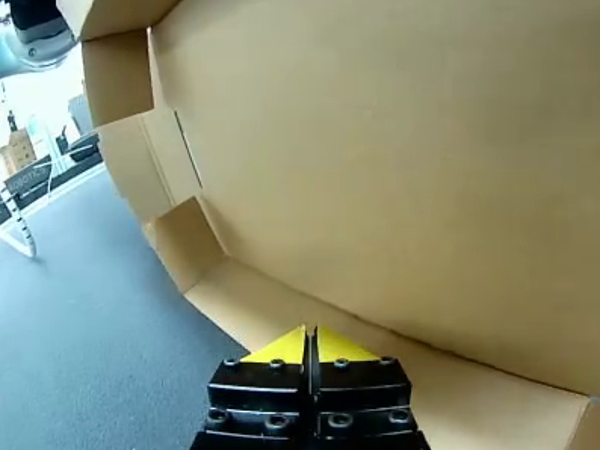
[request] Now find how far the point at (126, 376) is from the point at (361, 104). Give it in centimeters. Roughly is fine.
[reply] I get 15cm.
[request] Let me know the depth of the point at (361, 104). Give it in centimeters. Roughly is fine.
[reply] Roughly 8cm.
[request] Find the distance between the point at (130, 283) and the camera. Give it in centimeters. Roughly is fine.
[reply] Roughly 18cm from the viewpoint.
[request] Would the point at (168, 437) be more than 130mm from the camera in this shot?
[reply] No
